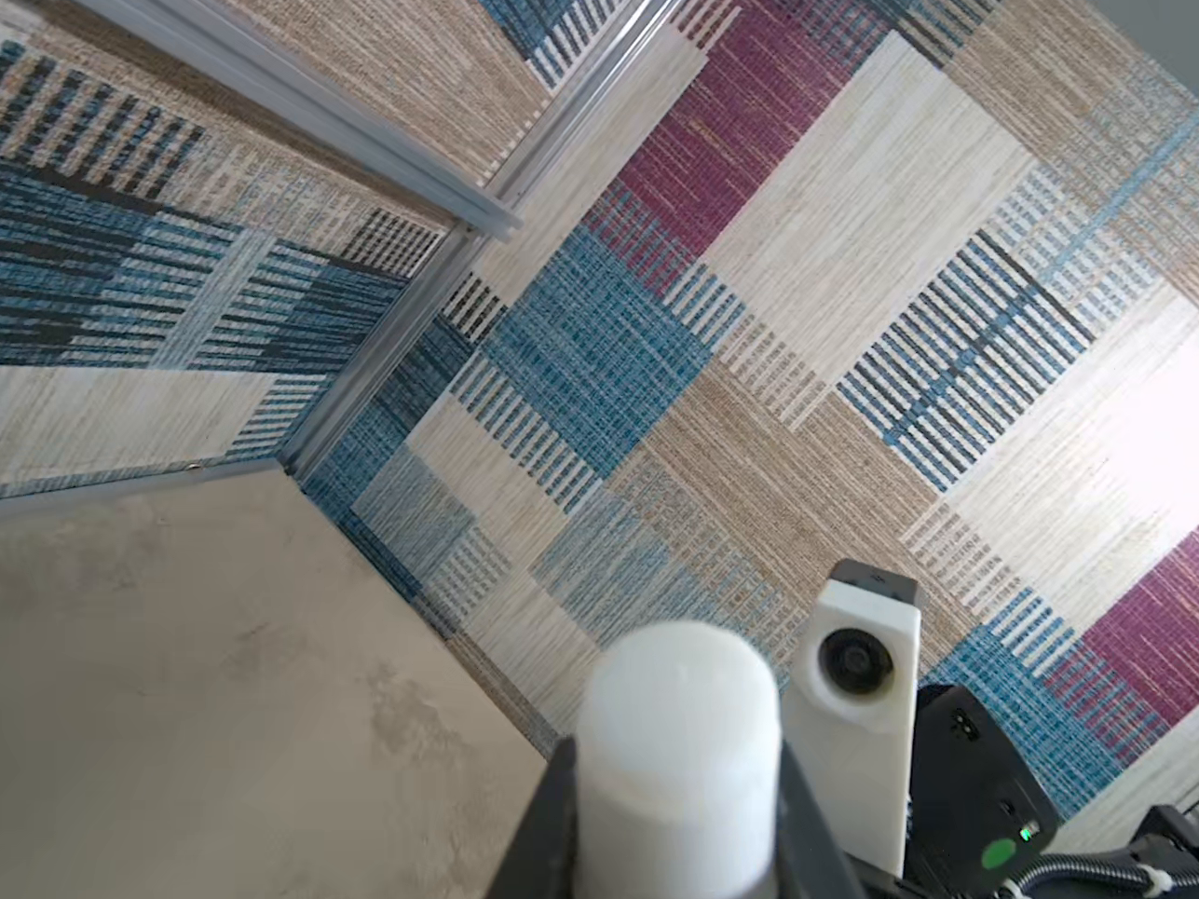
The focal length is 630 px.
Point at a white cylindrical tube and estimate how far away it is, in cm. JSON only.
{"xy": [677, 728], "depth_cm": 6.8}
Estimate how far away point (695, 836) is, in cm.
6.6
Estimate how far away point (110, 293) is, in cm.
45.6
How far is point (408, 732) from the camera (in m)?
0.59
